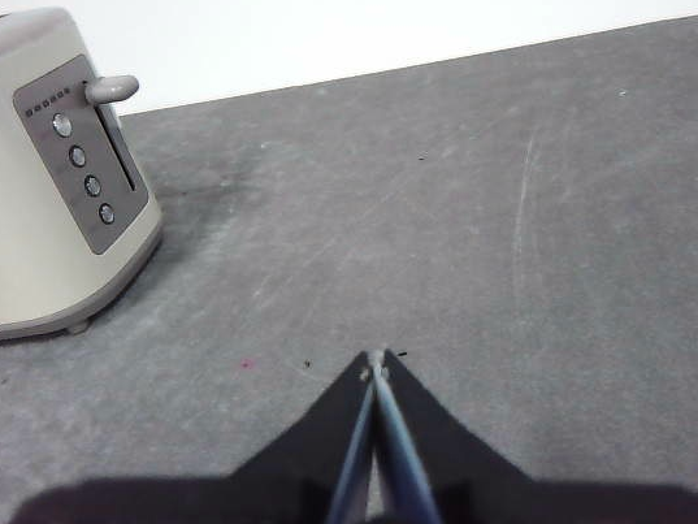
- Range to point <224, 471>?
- Looks like 27.6 cm.
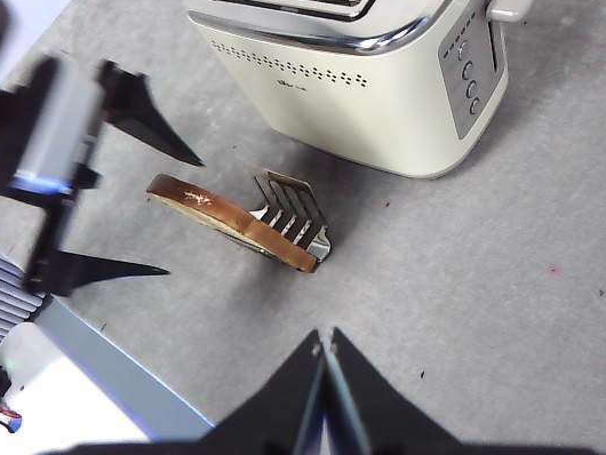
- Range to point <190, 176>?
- Looks like 61.9 cm.
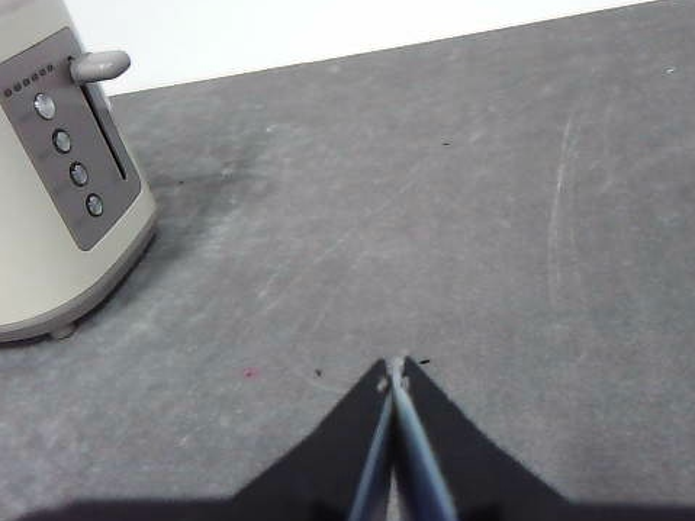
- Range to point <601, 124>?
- Looks like 46.7 cm.
